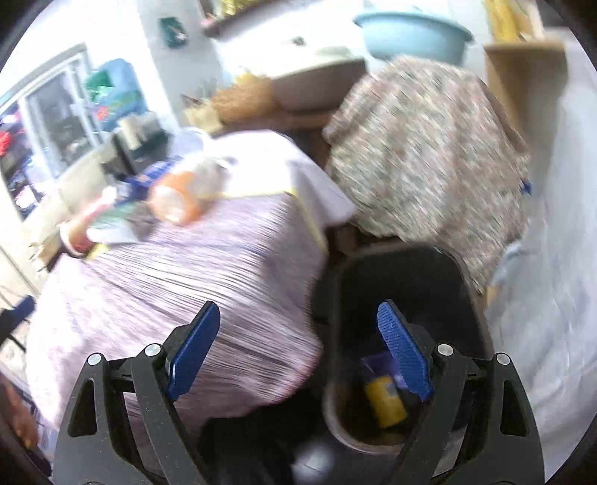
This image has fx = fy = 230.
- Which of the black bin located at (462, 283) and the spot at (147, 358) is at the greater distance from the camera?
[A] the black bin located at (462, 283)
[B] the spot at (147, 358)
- A
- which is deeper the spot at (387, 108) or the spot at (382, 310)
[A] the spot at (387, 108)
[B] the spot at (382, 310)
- A
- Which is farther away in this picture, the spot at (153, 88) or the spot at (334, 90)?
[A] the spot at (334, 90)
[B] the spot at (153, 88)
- B
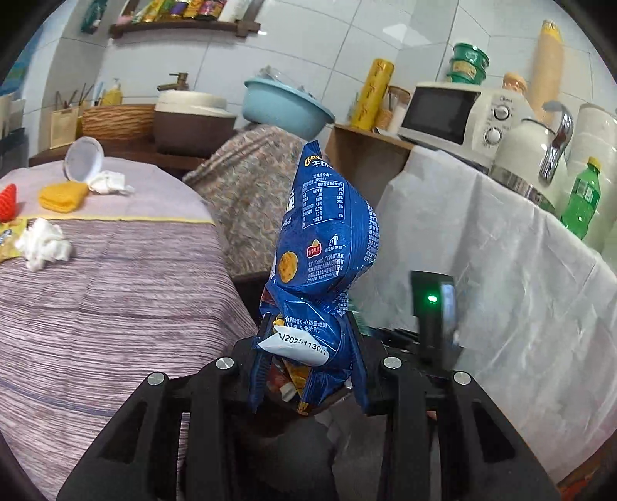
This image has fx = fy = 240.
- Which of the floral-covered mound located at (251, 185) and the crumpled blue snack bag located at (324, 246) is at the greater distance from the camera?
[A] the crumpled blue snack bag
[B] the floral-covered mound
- B
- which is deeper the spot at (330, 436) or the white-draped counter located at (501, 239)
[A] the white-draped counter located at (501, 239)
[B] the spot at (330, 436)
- B
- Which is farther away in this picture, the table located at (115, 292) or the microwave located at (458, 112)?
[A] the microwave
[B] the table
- A
